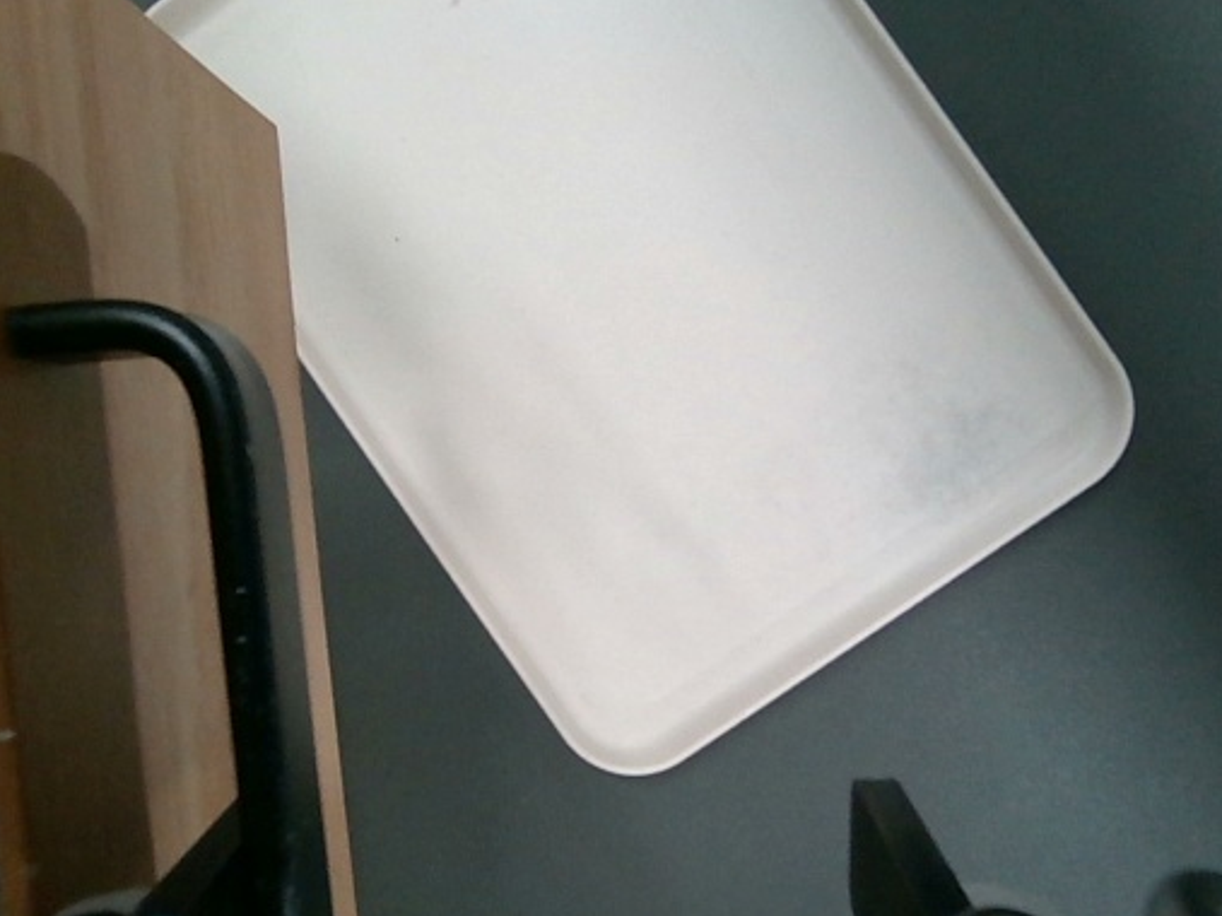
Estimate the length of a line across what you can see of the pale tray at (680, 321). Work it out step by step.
Physical size: about 27.0 cm
Opposite edges: (349, 428), (895, 51)
Size in the image = sqrt((895 - 349)^2 + (428 - 51)^2) = 664 px
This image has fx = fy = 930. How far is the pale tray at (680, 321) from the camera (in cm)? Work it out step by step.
Distance from the camera = focal length * physical size / size in the image = 930 * 27.0 / 664 = 37.8 cm
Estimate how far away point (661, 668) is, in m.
0.388
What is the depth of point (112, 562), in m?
0.151
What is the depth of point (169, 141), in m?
0.189
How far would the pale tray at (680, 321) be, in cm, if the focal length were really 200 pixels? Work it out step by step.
Distance from the camera = focal length * physical size / size in the image = 200 * 27.0 / 664 = 8.1 cm
